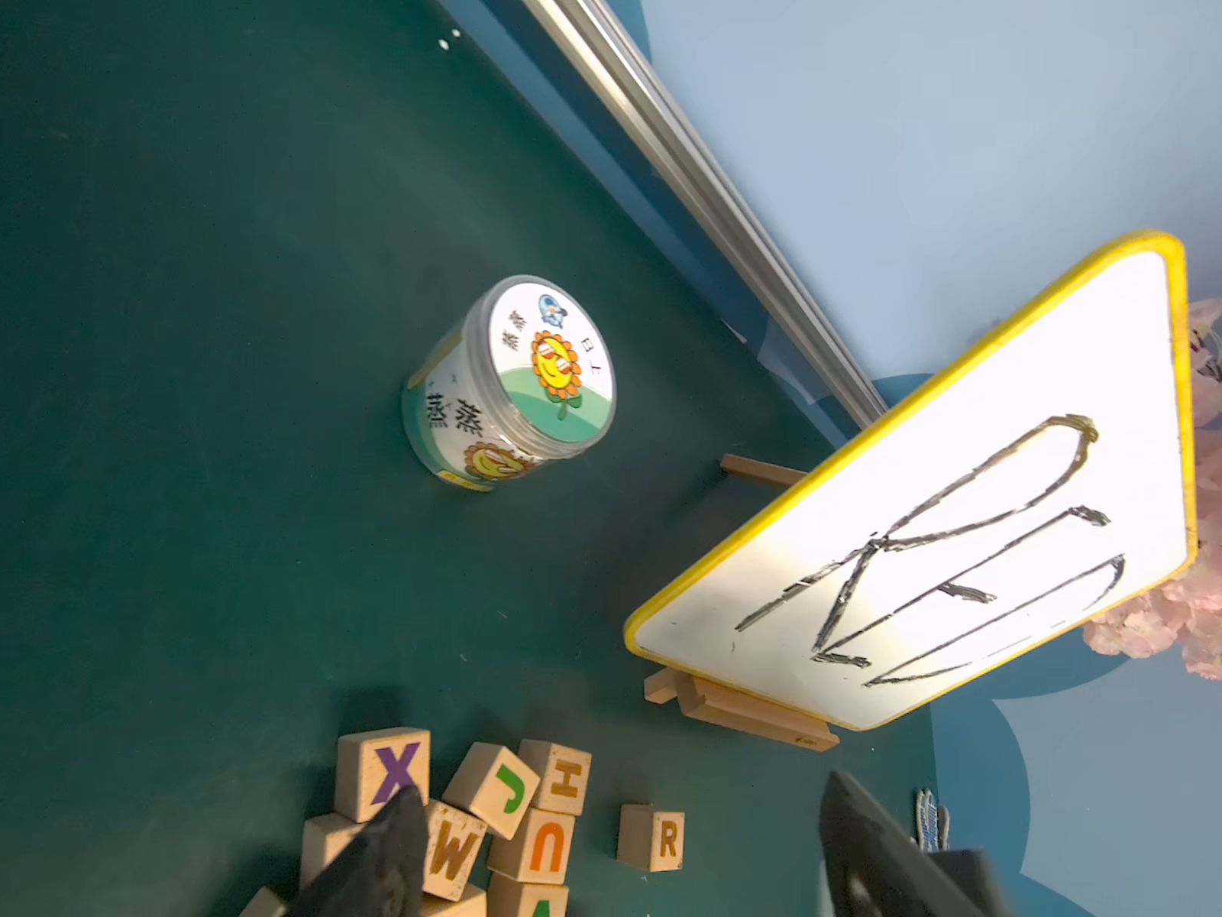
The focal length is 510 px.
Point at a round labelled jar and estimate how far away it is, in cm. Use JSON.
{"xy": [511, 393], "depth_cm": 22.4}
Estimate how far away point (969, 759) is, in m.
0.773
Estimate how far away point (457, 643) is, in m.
0.274
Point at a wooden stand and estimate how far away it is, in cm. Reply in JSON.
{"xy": [709, 701], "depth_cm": 32.2}
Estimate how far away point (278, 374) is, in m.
0.238
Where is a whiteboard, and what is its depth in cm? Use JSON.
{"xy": [1005, 510], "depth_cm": 27.8}
